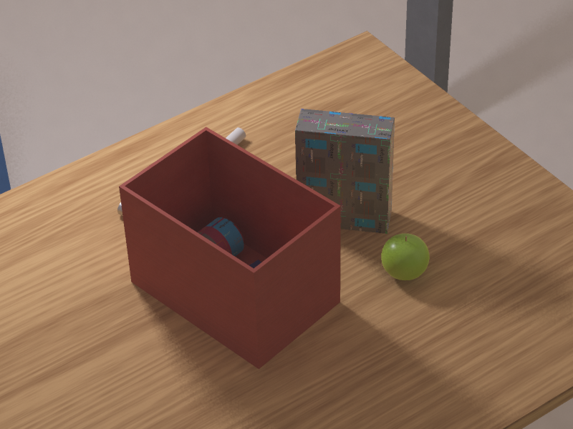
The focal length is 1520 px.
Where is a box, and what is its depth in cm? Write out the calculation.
Position in the image: (349, 164)
Endpoints: (295, 169), (392, 173)
Size in the image = √((392 − 295)² + (173 − 169)²) = 97 px
Physical size ≈ 16.7 cm
Distance from the camera = focal length × physical size / size in the image = 1520 × 16.7 / 97 = 261.7 cm
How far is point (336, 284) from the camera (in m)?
2.52
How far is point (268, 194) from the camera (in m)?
2.52
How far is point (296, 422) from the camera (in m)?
2.37
